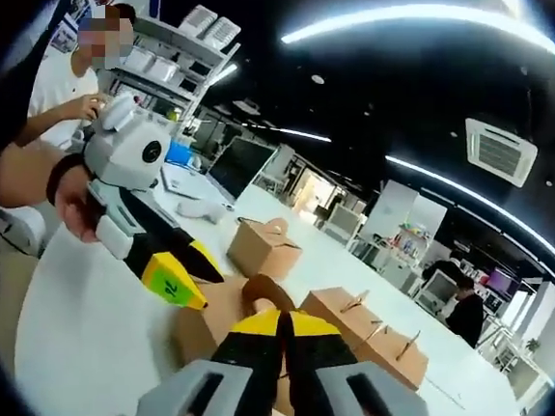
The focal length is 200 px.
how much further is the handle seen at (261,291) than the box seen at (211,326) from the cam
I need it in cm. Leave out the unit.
2.8

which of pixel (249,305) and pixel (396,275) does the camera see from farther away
pixel (396,275)

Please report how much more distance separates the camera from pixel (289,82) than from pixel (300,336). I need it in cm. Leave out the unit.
328.2

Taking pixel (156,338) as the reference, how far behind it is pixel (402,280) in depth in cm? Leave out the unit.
226.5

